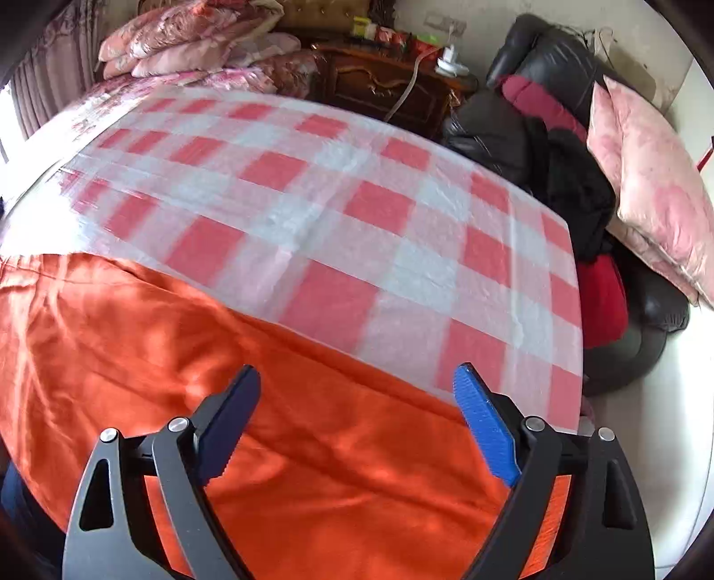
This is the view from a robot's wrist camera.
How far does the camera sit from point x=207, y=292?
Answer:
177 mm.
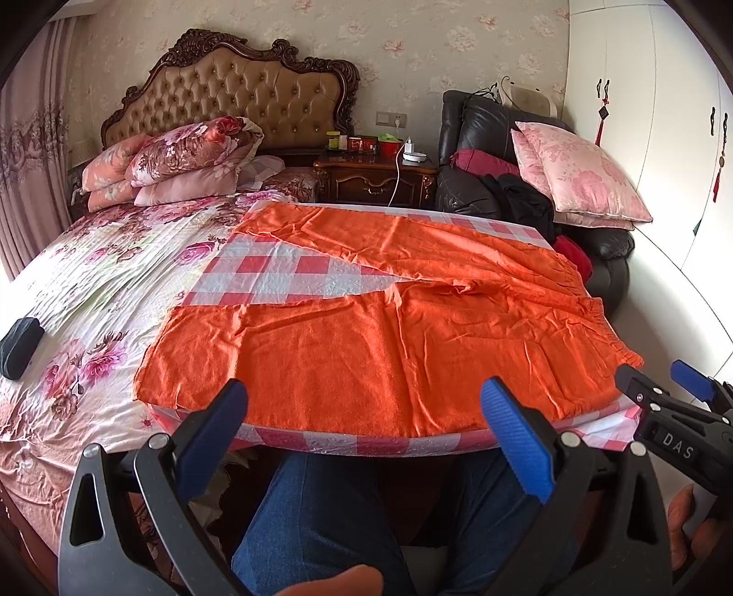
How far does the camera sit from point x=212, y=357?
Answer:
329 mm.
